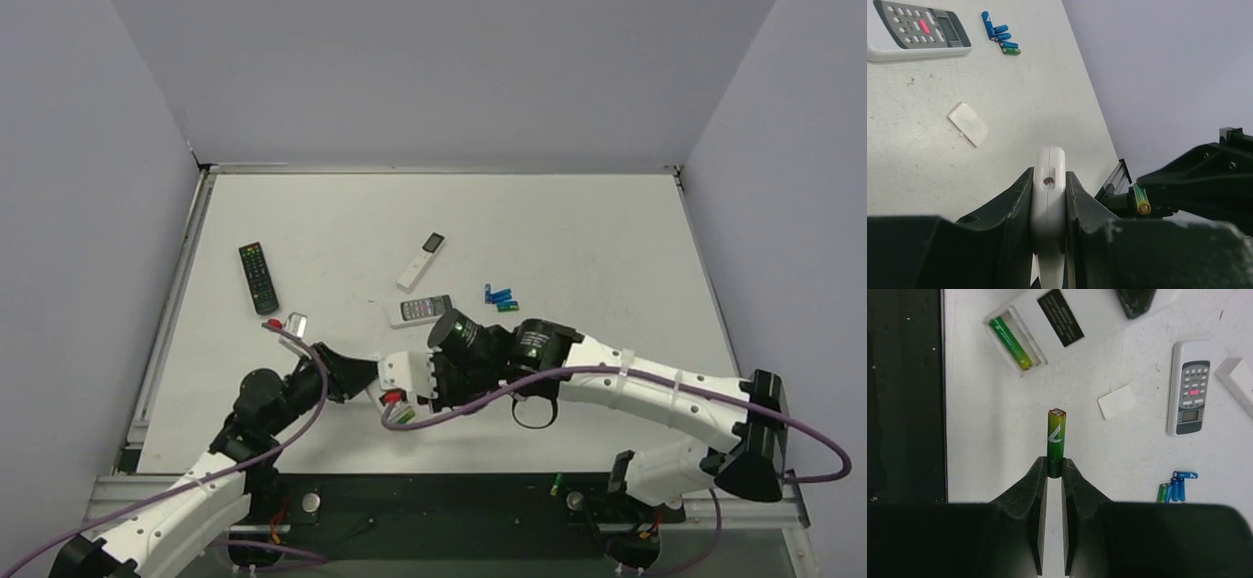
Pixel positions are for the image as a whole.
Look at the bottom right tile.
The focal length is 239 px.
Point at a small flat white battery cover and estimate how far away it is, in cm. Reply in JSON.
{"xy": [1117, 401], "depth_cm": 31.6}
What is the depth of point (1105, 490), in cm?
36.1
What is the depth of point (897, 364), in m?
0.245
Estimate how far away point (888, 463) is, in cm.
27.3
